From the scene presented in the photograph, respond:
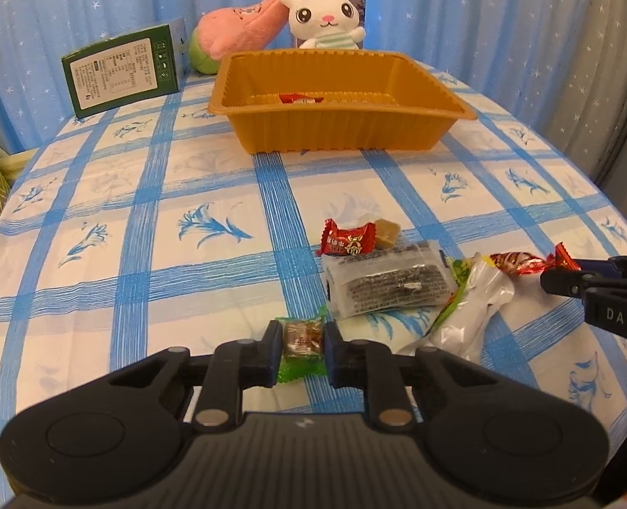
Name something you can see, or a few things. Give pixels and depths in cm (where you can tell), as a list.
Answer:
- clear dark-snack packet (391,283)
- green-wrapped candy (302,344): 13.8 cm
- blue-checked floral tablecloth (153,222): 24.5 cm

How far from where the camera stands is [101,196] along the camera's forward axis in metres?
0.268

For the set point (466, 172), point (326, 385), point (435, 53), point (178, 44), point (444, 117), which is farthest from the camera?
point (435, 53)

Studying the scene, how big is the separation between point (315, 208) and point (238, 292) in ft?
0.328

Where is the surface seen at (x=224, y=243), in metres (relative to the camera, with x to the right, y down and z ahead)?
(-0.069, -0.009, 0.234)

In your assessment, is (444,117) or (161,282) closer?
(161,282)

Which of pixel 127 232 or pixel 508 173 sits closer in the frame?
pixel 127 232

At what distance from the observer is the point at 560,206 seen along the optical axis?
0.289 meters

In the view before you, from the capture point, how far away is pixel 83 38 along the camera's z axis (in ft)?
1.888

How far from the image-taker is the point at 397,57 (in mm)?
397

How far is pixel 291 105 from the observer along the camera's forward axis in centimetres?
25.2

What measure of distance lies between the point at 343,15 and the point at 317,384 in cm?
54.0

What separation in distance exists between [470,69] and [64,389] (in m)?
1.058

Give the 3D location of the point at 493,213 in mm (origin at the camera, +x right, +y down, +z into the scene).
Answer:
(177, -40, 271)

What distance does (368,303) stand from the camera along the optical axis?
0.183 metres

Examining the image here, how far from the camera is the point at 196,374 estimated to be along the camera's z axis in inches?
3.45

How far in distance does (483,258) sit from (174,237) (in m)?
0.242

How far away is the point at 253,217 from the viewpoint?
0.830 feet
